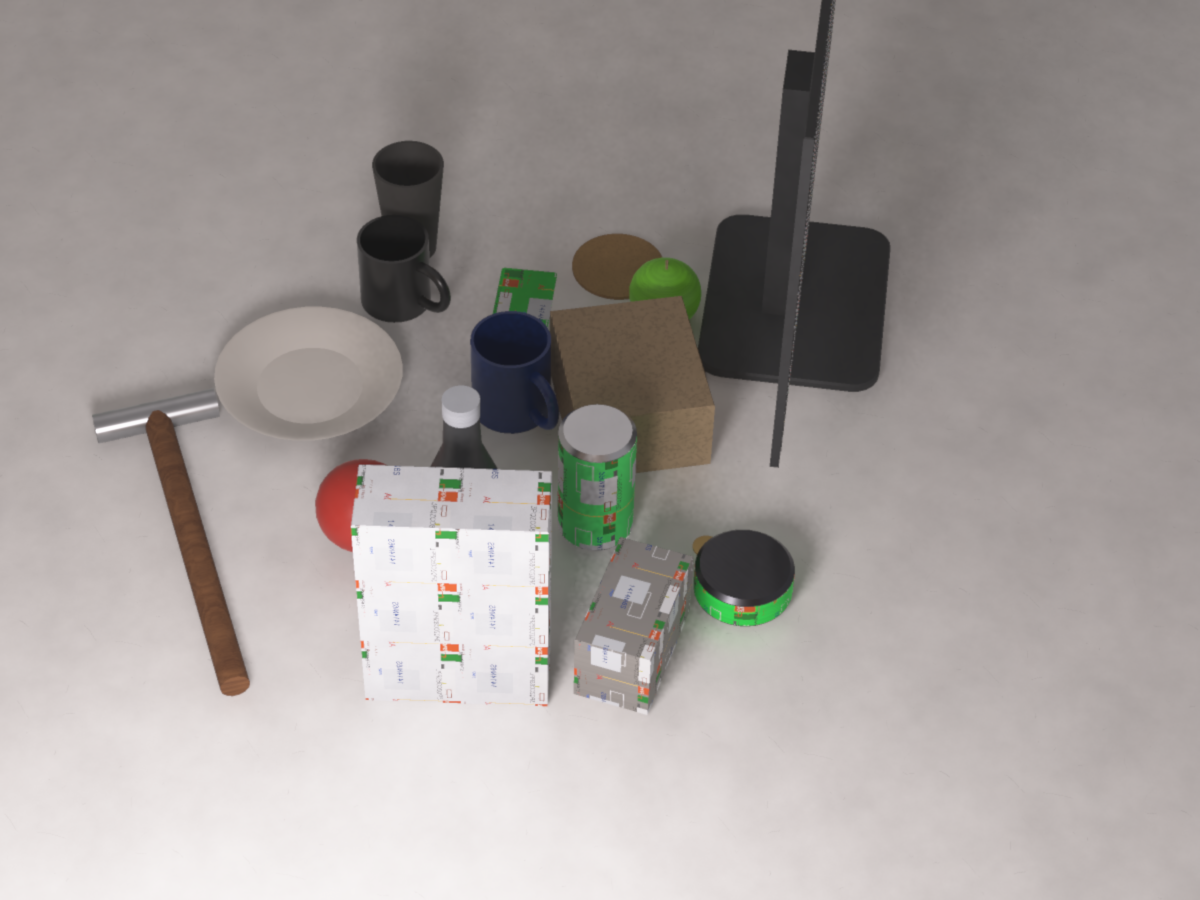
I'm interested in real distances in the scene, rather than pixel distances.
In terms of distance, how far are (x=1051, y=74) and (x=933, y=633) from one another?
30.46 inches

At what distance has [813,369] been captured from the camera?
228.8 cm

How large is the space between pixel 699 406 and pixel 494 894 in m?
0.486

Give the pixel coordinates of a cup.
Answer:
(410, 183)

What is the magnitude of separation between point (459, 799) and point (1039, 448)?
2.101ft

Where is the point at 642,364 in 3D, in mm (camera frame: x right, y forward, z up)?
(38, 2195, 76)

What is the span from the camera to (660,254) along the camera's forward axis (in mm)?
2398

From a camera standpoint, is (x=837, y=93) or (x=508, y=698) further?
(x=837, y=93)

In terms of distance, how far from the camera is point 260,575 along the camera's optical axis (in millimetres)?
2122

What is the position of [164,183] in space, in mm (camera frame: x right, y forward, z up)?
(-432, 2459, 265)

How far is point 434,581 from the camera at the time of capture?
1.918 m

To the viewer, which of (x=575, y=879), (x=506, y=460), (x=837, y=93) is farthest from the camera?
(x=837, y=93)

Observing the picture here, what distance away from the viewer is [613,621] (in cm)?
200.3

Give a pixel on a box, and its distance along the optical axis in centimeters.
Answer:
[637,376], 218.5 centimeters

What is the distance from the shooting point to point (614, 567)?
2.041m

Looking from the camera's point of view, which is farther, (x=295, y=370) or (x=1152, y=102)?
(x=1152, y=102)

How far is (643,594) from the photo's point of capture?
79.62 inches

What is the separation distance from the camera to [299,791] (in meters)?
1.972

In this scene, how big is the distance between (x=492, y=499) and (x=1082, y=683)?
1.755 feet
